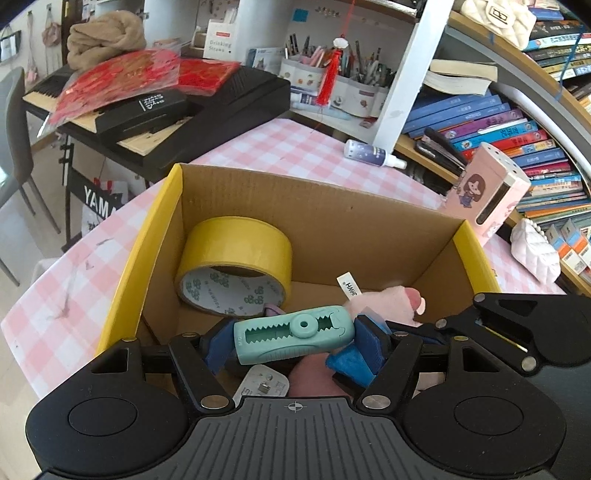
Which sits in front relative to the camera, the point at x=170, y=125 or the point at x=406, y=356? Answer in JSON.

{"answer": "point at x=406, y=356"}

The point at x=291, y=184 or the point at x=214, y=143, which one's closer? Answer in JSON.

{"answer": "point at x=291, y=184"}

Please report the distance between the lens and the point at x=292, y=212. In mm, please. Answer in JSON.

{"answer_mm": 196}

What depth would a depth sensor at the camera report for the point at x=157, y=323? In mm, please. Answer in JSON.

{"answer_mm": 150}

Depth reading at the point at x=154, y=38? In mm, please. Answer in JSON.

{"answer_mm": 586}

